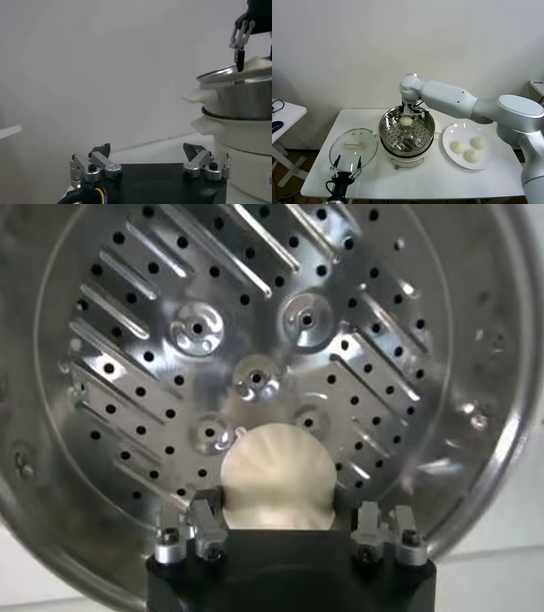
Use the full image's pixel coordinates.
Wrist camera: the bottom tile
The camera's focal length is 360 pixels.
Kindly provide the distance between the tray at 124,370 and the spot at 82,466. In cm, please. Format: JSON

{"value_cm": 7.1}

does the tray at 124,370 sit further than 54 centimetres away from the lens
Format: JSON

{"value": false}

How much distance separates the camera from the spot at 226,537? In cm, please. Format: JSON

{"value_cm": 15.1}

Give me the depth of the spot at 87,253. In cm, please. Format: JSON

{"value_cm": 20.2}

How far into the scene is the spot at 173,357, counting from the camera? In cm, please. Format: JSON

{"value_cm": 23.1}

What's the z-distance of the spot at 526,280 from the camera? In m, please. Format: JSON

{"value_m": 0.192}

